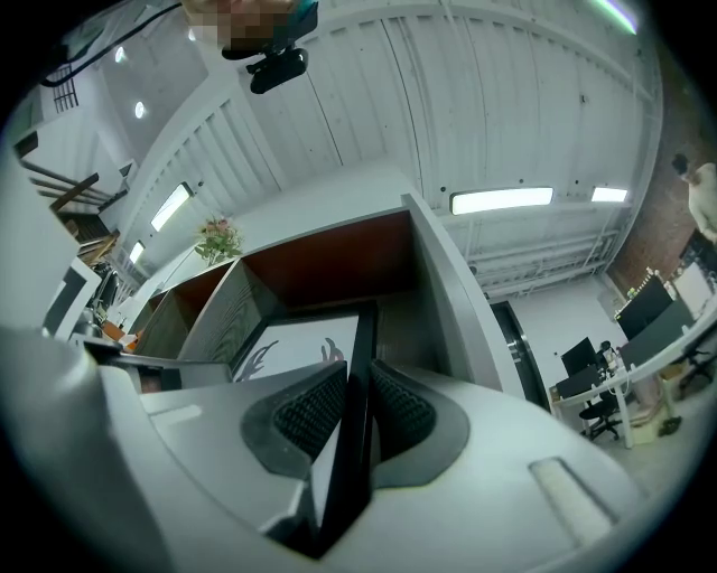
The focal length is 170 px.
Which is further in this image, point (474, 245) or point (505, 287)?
point (505, 287)

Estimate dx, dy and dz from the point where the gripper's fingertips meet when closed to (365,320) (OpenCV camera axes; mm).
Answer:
(14, -17, 44)

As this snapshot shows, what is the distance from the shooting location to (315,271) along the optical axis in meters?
0.236

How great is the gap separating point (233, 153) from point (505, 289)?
4159mm

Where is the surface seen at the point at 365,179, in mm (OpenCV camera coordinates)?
(37, -525, 800)

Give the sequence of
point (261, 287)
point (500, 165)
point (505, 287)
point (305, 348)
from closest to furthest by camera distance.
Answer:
point (305, 348), point (261, 287), point (500, 165), point (505, 287)

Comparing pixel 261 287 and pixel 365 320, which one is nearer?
pixel 365 320

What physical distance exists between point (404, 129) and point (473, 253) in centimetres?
171.6

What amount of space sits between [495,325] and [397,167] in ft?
3.127

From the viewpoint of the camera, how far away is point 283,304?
303 mm

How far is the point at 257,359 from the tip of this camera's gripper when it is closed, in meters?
0.115

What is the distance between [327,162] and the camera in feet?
4.651

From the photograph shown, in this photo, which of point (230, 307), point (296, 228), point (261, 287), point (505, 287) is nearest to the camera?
point (230, 307)

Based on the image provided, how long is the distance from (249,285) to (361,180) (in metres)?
0.801

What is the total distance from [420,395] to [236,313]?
238mm

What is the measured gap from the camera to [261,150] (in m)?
1.261

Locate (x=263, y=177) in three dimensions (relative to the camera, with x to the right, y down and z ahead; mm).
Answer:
(-1003, -1099, 1492)

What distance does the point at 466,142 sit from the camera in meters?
1.159

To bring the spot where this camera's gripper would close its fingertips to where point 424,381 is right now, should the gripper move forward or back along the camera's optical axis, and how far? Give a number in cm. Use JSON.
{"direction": "back", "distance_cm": 3.2}

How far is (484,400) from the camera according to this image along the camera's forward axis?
5.0 centimetres

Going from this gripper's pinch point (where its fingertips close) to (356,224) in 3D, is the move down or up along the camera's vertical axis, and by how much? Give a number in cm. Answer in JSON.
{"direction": "up", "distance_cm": 11.5}

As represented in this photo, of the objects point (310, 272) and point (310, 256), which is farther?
point (310, 272)

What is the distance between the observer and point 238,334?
19.6 cm

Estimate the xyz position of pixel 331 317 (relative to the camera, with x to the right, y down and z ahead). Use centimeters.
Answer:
(-2.8, 3.7, 16.6)

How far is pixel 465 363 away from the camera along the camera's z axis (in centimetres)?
6.7

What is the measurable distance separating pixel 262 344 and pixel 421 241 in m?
0.194

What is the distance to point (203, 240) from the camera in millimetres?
425
